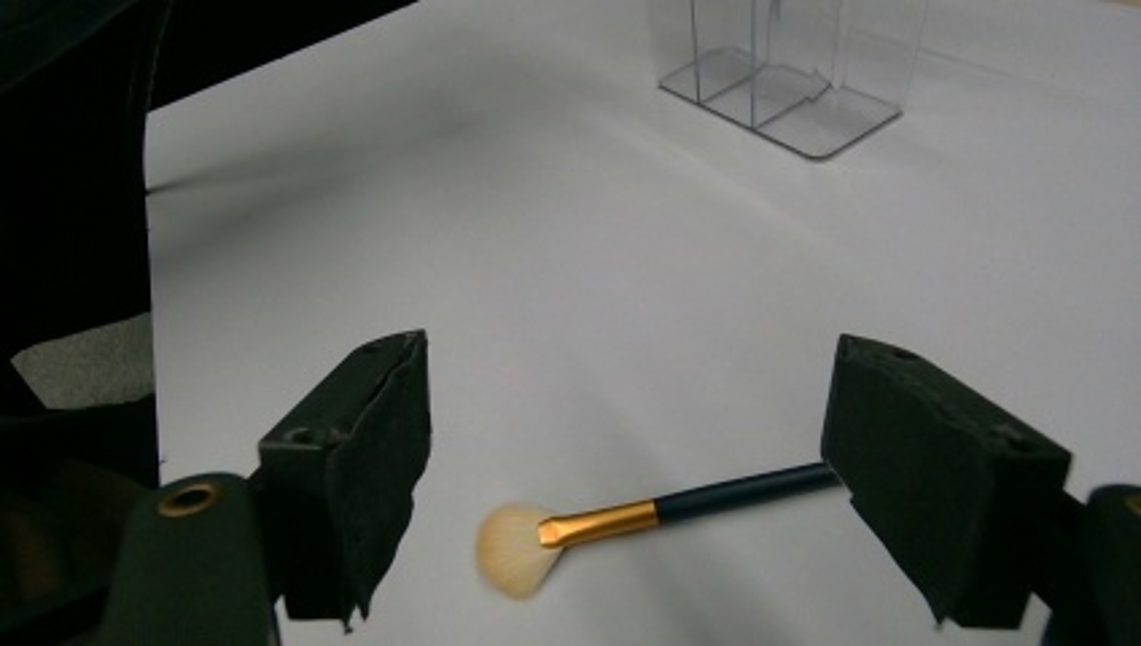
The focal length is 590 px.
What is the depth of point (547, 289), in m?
0.25
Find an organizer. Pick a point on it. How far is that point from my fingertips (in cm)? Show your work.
Where the fingertips would meet: at (616, 357), depth ≈ 11.2 cm
Organizer: at (795, 65), depth ≈ 24.6 cm
Forward = object depth - fingertip depth = 24.6 - 11.2 = 13.4 cm
Right of the fingertips ≈ 8.6 cm
Down from the fingertips ≈ -11.5 cm
Distance = √(forward² + right² + down²) = √(13.4² + 8.6² + (-11.5)²) = 19.6 cm
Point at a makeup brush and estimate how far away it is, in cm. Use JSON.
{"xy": [528, 534], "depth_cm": 17.7}
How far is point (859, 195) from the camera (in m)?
0.25
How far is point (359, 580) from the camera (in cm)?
7.3
